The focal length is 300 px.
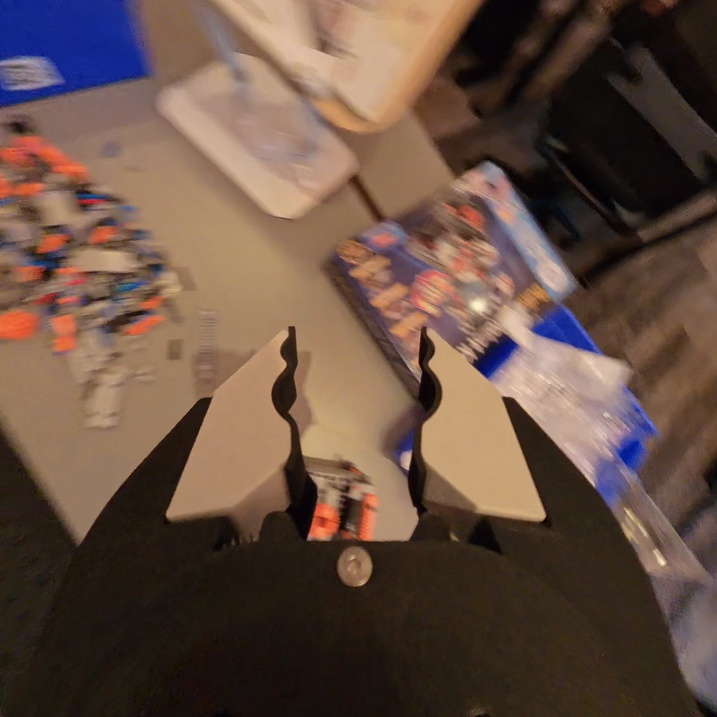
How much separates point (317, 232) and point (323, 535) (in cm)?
37.9

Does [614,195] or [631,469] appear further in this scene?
[614,195]

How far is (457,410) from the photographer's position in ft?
0.282

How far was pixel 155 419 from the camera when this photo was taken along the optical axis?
34.0cm

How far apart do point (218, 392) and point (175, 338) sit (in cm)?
32.2

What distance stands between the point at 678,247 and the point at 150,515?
9.128 feet

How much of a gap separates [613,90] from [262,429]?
129.5 centimetres

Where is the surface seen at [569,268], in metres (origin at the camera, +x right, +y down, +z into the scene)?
(1.086, -0.465, 1.550)

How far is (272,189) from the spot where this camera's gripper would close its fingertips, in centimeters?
36.8

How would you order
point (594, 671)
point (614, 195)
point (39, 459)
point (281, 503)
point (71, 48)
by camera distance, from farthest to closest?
point (614, 195), point (71, 48), point (39, 459), point (281, 503), point (594, 671)

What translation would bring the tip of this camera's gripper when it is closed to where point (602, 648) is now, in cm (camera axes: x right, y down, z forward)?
(3.3, 5.5, -11.1)

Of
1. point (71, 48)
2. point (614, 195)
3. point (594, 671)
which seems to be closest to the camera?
point (594, 671)

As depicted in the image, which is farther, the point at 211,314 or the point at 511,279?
the point at 511,279

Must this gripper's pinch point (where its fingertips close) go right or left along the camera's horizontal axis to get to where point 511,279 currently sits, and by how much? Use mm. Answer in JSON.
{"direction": "right", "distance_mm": 222}

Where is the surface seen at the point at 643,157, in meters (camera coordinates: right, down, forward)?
(0.853, -0.602, 0.898)

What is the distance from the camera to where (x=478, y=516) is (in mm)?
62

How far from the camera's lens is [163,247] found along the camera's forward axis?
0.372 metres

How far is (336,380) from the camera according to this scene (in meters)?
0.404

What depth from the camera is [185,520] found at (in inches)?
2.34

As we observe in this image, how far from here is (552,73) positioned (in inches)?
71.07

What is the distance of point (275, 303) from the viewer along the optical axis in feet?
1.312

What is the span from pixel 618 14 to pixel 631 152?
0.347 meters

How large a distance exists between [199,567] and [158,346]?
37.2 centimetres

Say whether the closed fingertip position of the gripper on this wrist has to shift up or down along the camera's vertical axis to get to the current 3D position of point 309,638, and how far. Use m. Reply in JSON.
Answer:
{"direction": "down", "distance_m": 0.054}

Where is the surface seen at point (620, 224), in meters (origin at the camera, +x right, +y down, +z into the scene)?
(0.914, -0.465, 1.048)

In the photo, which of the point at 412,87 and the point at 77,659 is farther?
the point at 412,87

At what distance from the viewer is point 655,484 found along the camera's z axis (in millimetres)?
1465
